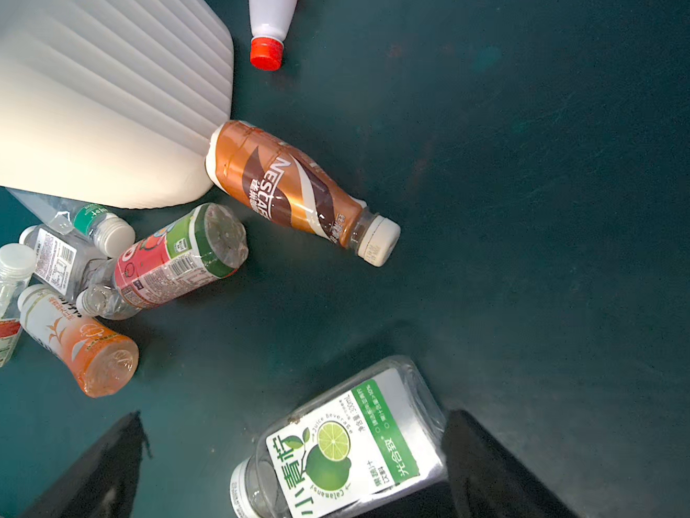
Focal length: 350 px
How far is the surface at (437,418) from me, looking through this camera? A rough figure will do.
approximately 9 inches

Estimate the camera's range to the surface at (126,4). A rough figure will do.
approximately 8 inches

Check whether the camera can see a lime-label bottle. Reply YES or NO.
YES

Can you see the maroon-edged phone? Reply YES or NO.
NO

